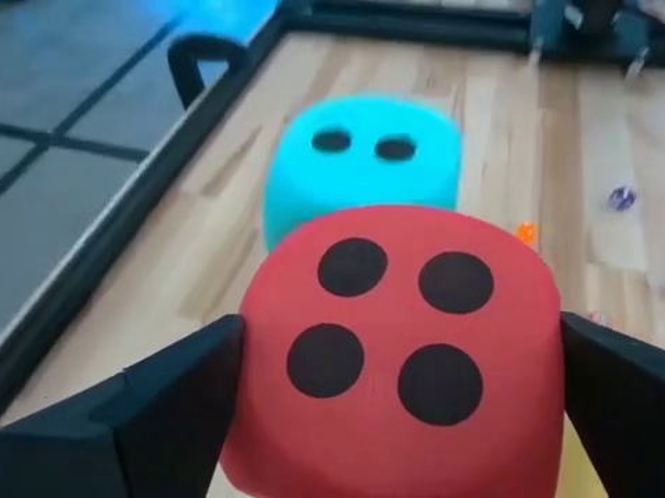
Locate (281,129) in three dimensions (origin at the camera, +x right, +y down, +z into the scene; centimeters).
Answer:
(-5.1, -12.2, 46.4)

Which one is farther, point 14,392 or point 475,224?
point 14,392

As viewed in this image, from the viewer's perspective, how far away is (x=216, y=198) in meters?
0.408

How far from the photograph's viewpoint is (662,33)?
47.6 cm

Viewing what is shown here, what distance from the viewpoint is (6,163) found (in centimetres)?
189.8

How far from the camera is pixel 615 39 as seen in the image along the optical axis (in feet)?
1.557

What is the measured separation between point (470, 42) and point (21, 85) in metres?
2.481

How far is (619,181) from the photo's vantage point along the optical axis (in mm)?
379

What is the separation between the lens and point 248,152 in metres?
0.444

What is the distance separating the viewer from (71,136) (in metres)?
1.980

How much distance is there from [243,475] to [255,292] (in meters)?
0.040

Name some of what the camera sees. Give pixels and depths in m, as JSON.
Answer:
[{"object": "red die", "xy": [399, 347], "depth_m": 0.094}]

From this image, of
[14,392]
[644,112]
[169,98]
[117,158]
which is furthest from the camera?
[169,98]

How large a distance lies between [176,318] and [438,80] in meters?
0.370

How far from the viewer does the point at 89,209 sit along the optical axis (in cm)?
168.9

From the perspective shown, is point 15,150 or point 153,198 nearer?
point 153,198

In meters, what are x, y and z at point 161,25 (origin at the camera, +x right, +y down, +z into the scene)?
(-0.955, -1.255, 2.572)

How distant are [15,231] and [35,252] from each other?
5.92 inches
